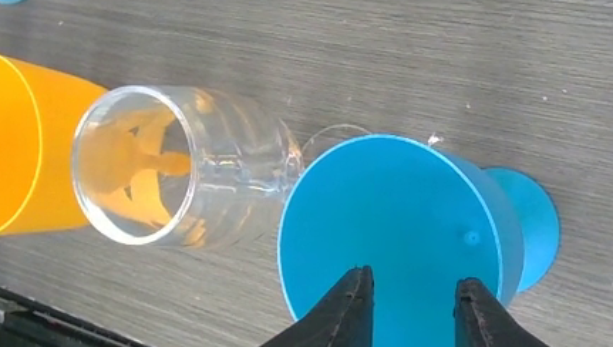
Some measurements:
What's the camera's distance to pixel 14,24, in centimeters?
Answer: 54.5
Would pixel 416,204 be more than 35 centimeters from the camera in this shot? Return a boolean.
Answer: False
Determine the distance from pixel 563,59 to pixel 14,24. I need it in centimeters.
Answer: 43.0
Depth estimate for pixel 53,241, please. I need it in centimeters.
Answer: 51.7
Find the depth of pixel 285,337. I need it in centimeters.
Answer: 10.1
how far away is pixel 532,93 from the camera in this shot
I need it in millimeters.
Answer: 338
